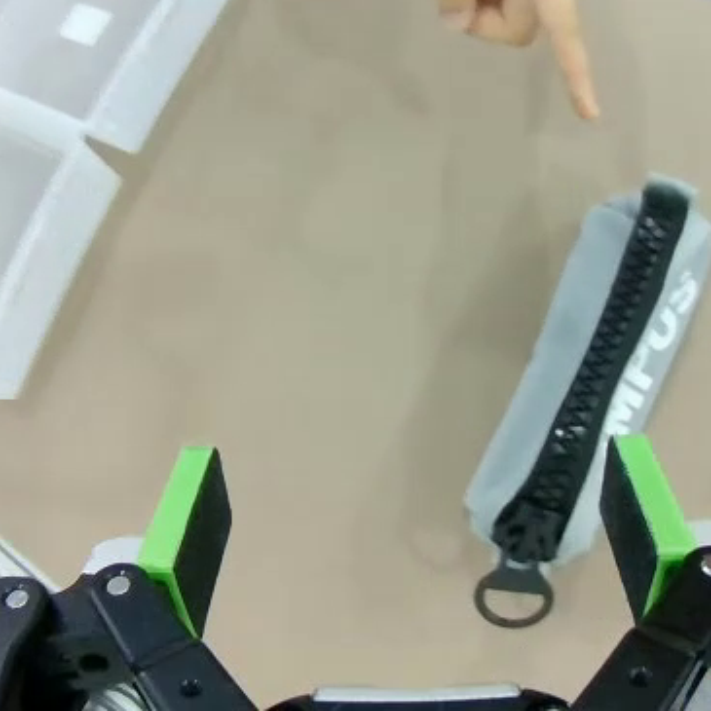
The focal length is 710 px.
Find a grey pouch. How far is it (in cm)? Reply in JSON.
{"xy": [639, 261], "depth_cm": 34.2}
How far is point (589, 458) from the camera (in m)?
0.321
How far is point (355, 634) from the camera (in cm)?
39.6
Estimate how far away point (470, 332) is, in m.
0.436
